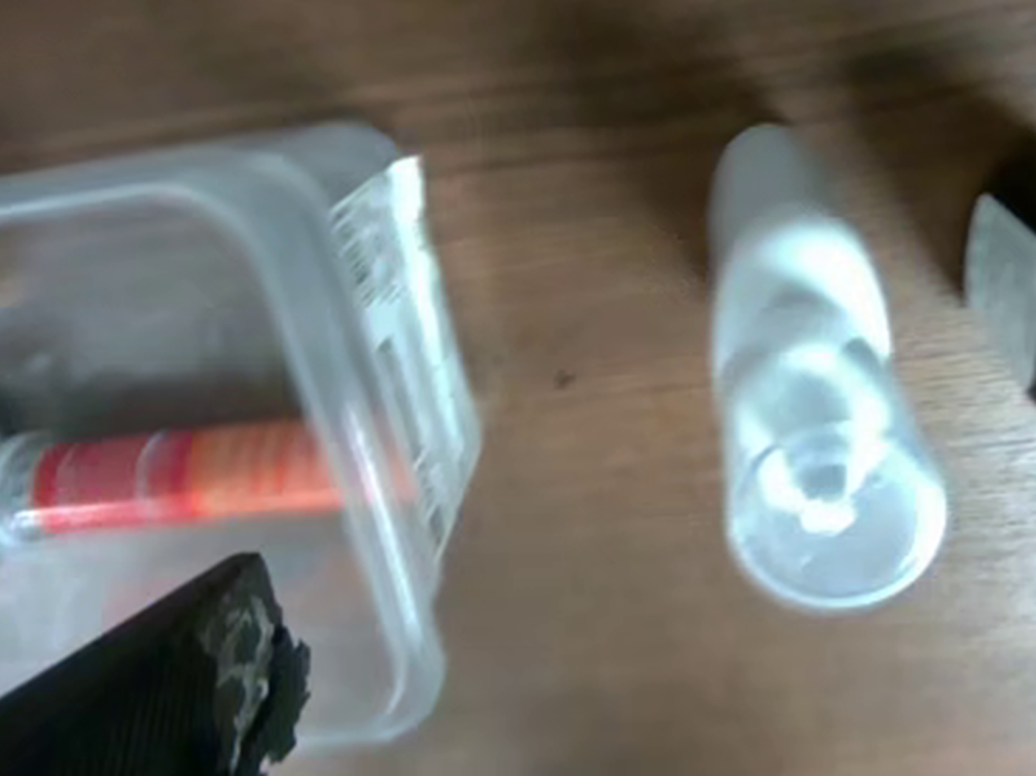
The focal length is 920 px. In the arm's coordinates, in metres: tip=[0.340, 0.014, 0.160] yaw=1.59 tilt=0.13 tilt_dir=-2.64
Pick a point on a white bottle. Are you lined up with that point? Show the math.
White bottle: at (834, 486)
Where the gripper would land: (675, 206)
Gap right in the image ~ 0.026 m
Gap up in the image ~ -0.004 m
Image right, in the arm's axes = (cos(yaw), sin(yaw)) = (cos(1.59), sin(1.59)) = (-0.019, 1.000)
Image up, in the arm's axes = (-sin(yaw), cos(yaw)) = (-1.000, -0.019)
Move = gap right * image right + gap up * image up = 0.026 * (-0.019, 1.000) + (-0.004) * (-1.000, -0.019) = (0.004, 0.026) m
Target = tip + move = (0.340, 0.014) + (0.004, 0.026) = (0.344, 0.040) m
Length of the move = sqrt(0.004**2 + 0.026**2) = 0.026 m
Lined up (within 0.02 m)? 0.026 >= 0.02, so no
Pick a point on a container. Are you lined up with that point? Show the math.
Container: at (196, 286)
Where the gripper would land: (675, 206)
Gap right in the image ~ -0.143 m
Gap up in the image ~ -0.027 m
Image right, in the arm's axes = (cos(yaw), sin(yaw)) = (cos(1.59), sin(1.59)) = (-0.019, 1.000)
Image up, in the arm's axes = (-sin(yaw), cos(yaw)) = (-1.000, -0.019)
Move = gap right * image right + gap up * image up = -0.143 * (-0.019, 1.000) + (-0.027) * (-1.000, -0.019) = (0.030, -0.142) m
Target = tip + move = (0.340, 0.014) + (0.030, -0.142) = (0.370, -0.128) m
Length of the move = sqrt(0.030**2 + (-0.142)**2) = 0.145 m
Lined up (within 0.02 m)? 0.145 >= 0.02, so no
